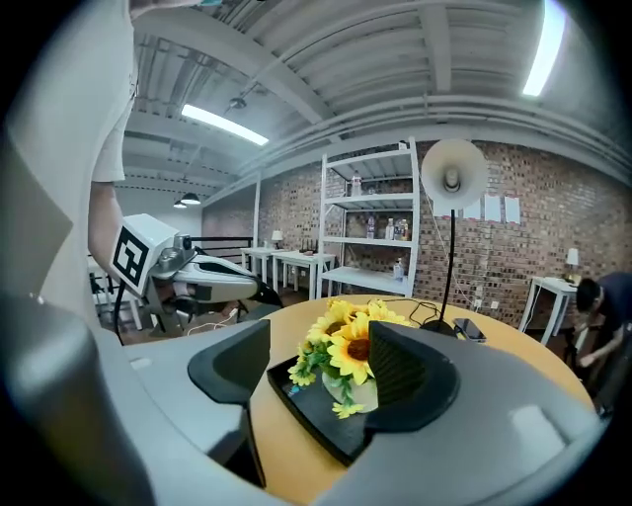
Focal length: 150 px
Input: Identify the one closer to the camera: the flower seen at <355, 351> or the spot at <365, 372>.
Output: I'd say the spot at <365, 372>.
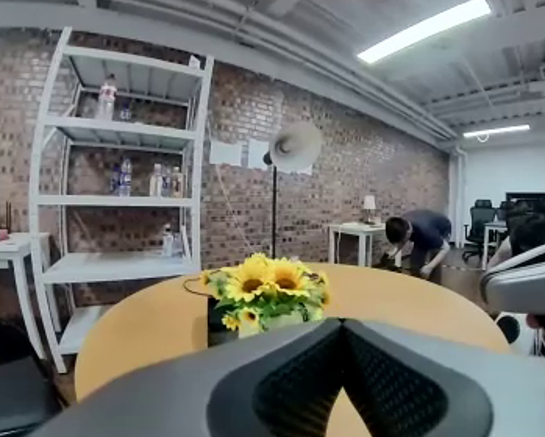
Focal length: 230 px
Input: Identify the one closer to the camera: the spot at <119, 223> or the spot at <431, 138>.
Output: I'd say the spot at <119, 223>.
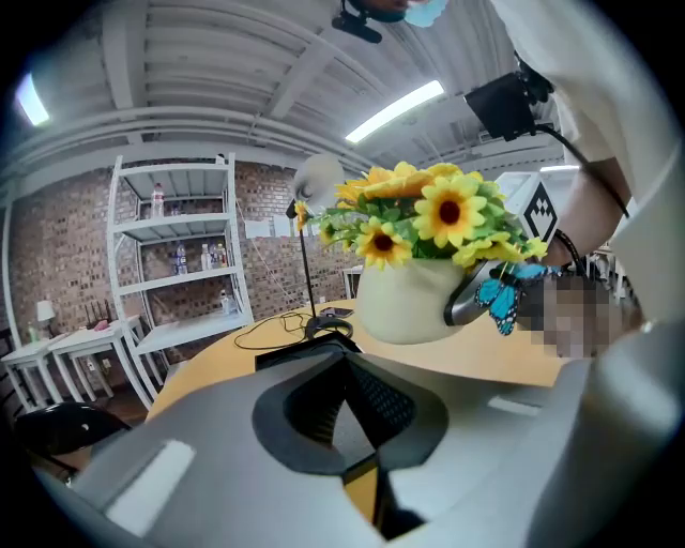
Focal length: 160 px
Input: Identify the one closer to the camera: the spot at <319, 275> or the spot at <214, 330>.
Output: I'd say the spot at <214, 330>.
